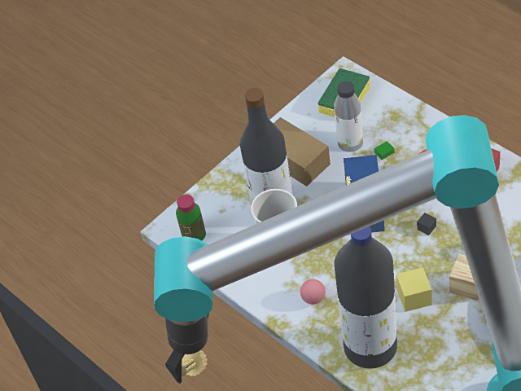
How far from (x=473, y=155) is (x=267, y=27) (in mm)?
2463

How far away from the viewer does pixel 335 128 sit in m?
2.29

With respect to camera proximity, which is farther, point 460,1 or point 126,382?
point 460,1

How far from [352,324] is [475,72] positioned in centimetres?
185.2

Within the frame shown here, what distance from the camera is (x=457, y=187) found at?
4.574 feet

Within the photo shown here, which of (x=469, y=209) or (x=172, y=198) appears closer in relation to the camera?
(x=469, y=209)

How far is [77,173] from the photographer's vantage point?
3.49 m

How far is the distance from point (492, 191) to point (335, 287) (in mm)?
691

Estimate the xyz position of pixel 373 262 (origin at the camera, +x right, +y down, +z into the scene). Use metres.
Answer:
(0.164, 0.098, 1.761)

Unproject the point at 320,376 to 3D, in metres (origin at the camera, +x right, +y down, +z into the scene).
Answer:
(0.148, 0.447, 2.983)

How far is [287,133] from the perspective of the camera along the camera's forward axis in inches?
87.37

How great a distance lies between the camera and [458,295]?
202.0cm

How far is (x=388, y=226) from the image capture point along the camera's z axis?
2127 mm

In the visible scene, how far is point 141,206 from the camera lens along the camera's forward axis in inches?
133.39

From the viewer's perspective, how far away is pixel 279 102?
3577 mm

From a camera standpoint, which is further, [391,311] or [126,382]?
[126,382]

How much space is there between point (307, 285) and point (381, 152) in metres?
0.34

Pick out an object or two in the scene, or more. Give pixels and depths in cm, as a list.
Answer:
- box [303,152]: 218.7 cm
- bottle [348,118]: 217.3 cm
